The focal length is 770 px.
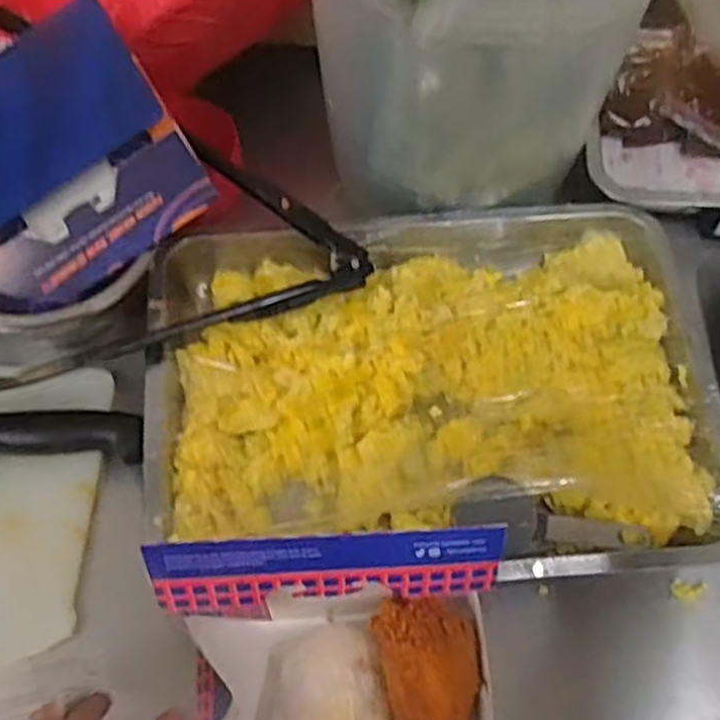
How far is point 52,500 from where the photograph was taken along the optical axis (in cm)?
52.9

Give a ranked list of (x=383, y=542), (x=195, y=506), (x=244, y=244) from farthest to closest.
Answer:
(x=244, y=244) > (x=195, y=506) > (x=383, y=542)

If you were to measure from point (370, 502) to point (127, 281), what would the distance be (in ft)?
0.760

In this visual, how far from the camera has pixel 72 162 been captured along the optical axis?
55.8 cm

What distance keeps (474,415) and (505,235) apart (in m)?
0.164

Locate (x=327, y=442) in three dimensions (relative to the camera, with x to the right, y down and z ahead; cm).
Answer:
(-2.2, 5.9, 53.4)

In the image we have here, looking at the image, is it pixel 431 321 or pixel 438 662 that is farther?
pixel 431 321

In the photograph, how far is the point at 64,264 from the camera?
55.7 cm

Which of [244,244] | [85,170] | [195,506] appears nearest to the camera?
[195,506]

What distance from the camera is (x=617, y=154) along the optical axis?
0.715 meters

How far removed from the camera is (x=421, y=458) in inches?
21.38

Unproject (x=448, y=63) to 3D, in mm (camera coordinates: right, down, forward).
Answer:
(63, -203, 569)

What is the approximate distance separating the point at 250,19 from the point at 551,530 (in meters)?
0.449

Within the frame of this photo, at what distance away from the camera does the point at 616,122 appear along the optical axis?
2.351 feet

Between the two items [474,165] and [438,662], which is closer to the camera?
[438,662]

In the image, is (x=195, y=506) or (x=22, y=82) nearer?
(x=195, y=506)

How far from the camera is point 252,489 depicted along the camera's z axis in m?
0.523

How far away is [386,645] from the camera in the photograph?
41.7 centimetres

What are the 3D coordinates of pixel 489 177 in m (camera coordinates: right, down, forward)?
(0.099, -0.134, 0.603)

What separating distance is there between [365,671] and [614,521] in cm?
20.5

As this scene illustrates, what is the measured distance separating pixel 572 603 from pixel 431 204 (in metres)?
0.316

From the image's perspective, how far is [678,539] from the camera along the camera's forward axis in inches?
20.34

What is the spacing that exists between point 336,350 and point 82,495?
0.671 feet
